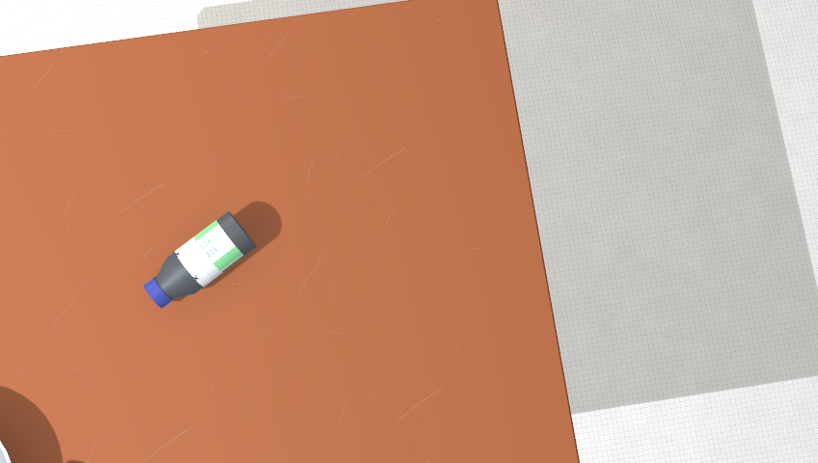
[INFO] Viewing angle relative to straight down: 9 degrees
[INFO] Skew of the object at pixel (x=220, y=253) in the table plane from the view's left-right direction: 38 degrees
